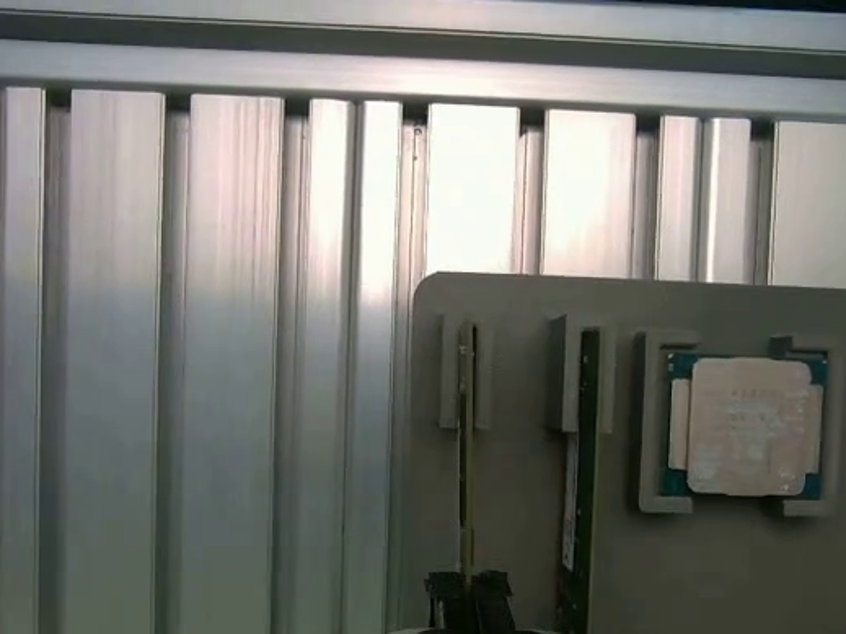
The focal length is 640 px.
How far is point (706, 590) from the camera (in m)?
0.21
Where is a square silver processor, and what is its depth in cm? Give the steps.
Pixel: (753, 421)
Endpoints: (753, 359), (753, 496)
Span in pixels = 496 - 359 = 137 px
True span ≈ 4.3 cm
Depth = focal length * true span / span in pixels = 640 * 4.3 / 137 = 20.1 cm
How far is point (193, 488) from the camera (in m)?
0.22
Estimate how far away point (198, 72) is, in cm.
21.3
